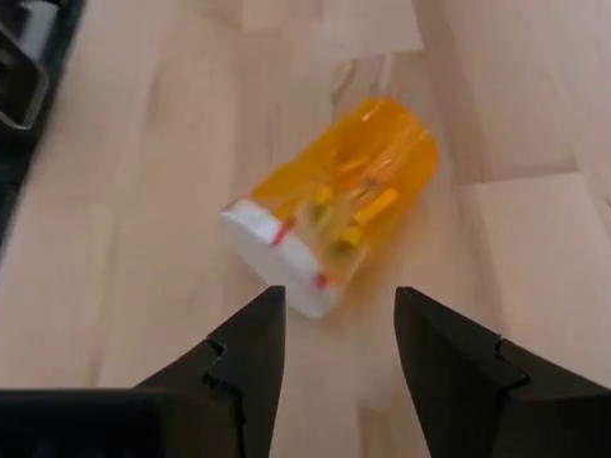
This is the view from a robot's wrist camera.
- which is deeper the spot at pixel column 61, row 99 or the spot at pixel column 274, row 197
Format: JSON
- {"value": "spot at pixel column 61, row 99"}
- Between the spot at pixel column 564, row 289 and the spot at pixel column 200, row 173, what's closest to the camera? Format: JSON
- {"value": "spot at pixel column 564, row 289"}
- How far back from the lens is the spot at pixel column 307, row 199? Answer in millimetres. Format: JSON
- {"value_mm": 117}
